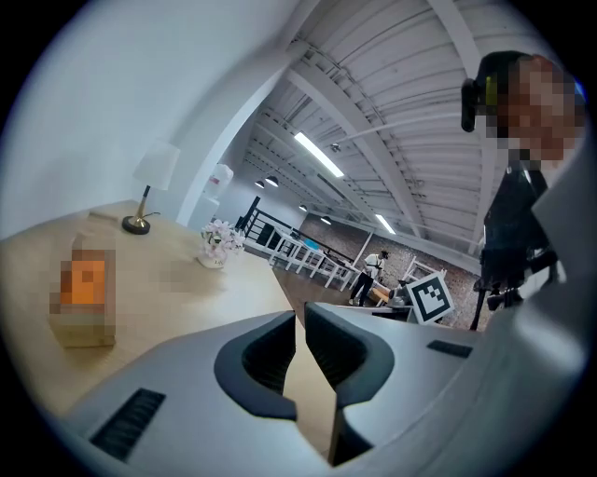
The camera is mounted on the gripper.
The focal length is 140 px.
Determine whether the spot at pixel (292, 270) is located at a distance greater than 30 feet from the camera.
Nope.
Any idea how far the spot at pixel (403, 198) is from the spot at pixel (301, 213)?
11.0 feet.
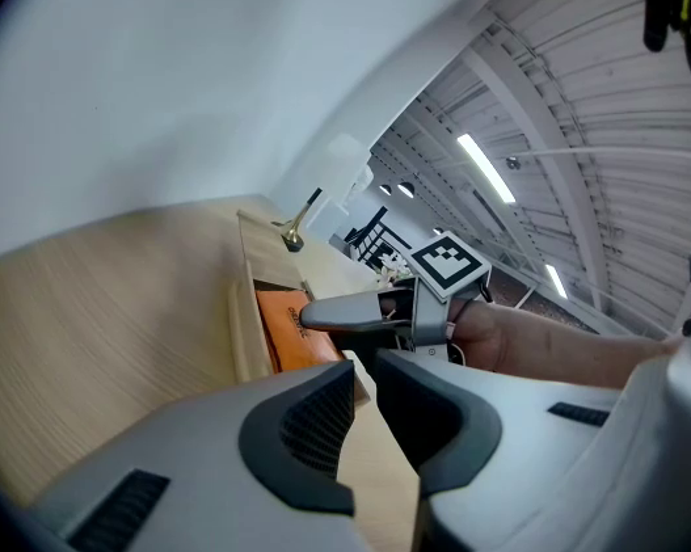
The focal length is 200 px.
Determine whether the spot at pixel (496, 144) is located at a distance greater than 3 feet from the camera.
Yep.
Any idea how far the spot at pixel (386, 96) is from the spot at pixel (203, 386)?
4.6 feet.
